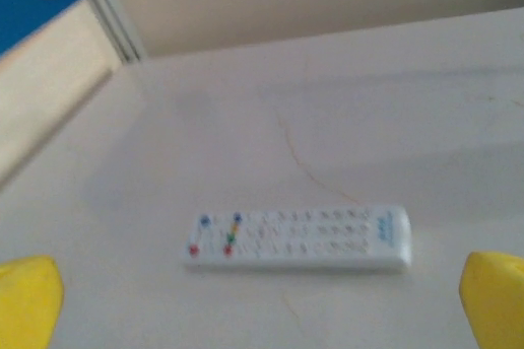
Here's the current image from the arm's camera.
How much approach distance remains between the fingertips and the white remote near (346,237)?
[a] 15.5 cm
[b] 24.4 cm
[a] 15.5 cm

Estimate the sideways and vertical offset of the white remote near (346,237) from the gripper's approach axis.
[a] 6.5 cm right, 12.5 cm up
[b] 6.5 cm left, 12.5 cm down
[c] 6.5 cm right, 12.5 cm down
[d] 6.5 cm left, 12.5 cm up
[c] 6.5 cm right, 12.5 cm down

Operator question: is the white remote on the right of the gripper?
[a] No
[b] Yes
[b] Yes

